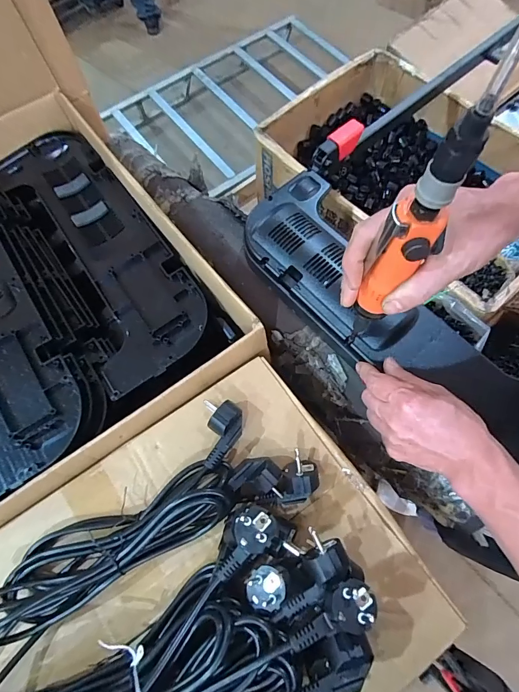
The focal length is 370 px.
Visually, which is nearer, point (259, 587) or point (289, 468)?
point (259, 587)

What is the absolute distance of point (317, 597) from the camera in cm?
29.7

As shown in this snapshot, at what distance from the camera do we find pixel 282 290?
0.509 m

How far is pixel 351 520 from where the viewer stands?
0.373 m

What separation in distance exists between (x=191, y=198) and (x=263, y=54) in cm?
196.5

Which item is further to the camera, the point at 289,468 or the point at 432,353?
the point at 432,353

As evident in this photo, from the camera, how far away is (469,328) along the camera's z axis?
53.4 cm

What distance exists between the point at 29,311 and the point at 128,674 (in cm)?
41.1

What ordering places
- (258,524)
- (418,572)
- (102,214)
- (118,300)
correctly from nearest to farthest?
(258,524), (418,572), (118,300), (102,214)

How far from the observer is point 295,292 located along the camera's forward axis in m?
0.498

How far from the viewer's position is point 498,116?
81.2 centimetres

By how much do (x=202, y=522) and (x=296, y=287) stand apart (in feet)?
1.009

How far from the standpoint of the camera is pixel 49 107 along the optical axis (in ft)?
2.080

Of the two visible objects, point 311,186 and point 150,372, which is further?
point 311,186

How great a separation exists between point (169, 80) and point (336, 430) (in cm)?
214.3

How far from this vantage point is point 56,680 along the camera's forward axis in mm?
335

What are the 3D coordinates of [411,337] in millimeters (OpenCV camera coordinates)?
(189, -10, 457)

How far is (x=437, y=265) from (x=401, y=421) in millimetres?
161

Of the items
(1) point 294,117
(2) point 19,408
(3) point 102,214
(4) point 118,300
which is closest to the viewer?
(2) point 19,408

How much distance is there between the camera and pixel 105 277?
53.4cm

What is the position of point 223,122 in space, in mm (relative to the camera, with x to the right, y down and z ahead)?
(-181, -1133, 1954)

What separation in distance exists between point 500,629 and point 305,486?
3.719ft

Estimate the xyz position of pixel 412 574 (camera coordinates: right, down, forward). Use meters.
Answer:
(0.149, 0.222, 0.344)
